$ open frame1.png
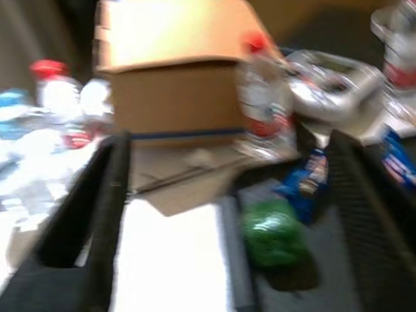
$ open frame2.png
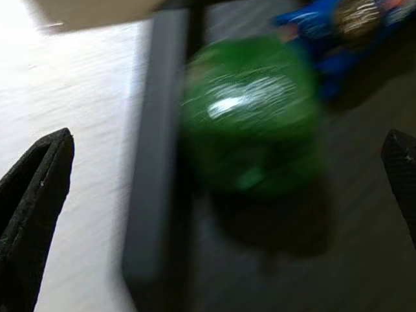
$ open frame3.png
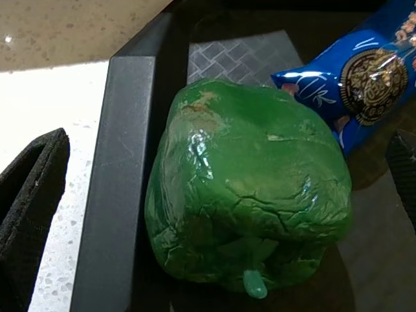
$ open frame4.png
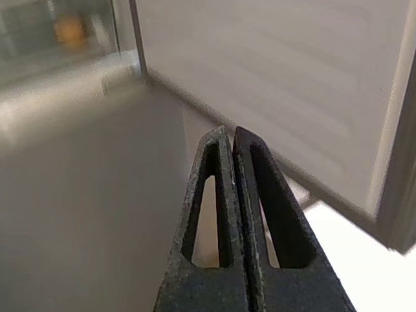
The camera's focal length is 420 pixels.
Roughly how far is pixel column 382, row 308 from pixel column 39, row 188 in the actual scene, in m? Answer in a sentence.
Pixel column 39, row 188 lies at a distance from pixel column 382, row 308 of about 1.090 m.
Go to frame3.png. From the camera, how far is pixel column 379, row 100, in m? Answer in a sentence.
The camera is separated from pixel column 379, row 100 by 0.203 m.
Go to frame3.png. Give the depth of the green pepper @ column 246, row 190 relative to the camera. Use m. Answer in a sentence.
From the lens, the green pepper @ column 246, row 190 is about 0.143 m away.
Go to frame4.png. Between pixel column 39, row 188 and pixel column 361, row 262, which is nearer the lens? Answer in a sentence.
Depth-wise, of pixel column 361, row 262 and pixel column 39, row 188, the nearer is pixel column 39, row 188.
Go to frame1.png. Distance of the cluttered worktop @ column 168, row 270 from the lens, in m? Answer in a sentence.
The distance between the lens and the cluttered worktop @ column 168, row 270 is 0.593 m.
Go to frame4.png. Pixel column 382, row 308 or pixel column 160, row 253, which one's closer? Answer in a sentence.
Checking pixel column 160, row 253 against pixel column 382, row 308, the one with less depth is pixel column 160, row 253.
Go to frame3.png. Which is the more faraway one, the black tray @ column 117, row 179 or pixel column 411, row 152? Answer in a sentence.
Comparing how far the black tray @ column 117, row 179 and pixel column 411, row 152 are from the camera, the farther is the black tray @ column 117, row 179.
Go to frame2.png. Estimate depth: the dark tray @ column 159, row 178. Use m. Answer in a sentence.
Relative to the camera, the dark tray @ column 159, row 178 sits at a depth of 0.239 m.
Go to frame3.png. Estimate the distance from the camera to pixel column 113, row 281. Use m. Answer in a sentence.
Seen from the camera, pixel column 113, row 281 lies at a depth of 0.178 m.
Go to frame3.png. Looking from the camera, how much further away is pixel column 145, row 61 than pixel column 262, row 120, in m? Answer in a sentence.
Along the depth axis, pixel column 145, row 61 lies beyond pixel column 262, row 120 by 0.058 m.
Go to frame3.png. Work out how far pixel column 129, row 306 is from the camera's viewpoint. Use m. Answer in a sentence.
From the look of it, pixel column 129, row 306 is 0.174 m from the camera.
